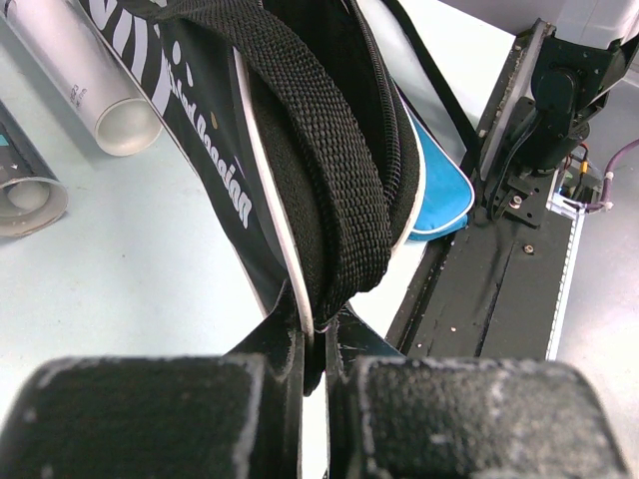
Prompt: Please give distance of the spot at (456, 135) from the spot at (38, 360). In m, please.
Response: approx. 0.478 meters

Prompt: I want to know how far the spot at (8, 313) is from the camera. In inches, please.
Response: approx. 12.0 inches

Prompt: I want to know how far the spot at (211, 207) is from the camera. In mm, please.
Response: approx. 376 millimeters

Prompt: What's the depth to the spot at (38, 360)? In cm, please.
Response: approx. 29.3 centimeters

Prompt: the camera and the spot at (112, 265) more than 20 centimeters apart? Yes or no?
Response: yes

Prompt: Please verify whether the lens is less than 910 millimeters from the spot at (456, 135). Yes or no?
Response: yes

